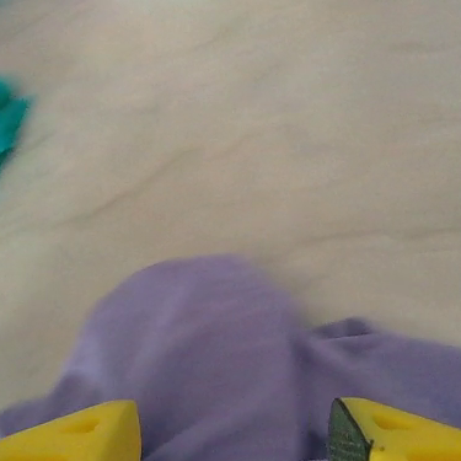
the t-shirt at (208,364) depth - 29 cm.
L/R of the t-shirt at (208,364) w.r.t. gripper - Left.
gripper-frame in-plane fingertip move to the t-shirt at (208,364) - Left: 1 cm, down: 12 cm.
